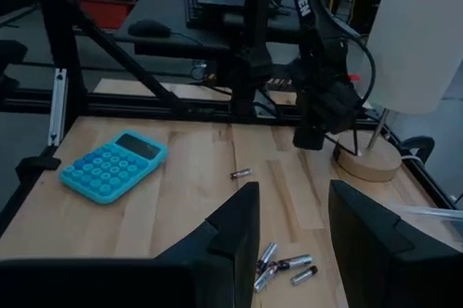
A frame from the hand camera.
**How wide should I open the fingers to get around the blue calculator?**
6.1 inches

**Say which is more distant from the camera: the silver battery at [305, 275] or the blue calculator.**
The blue calculator

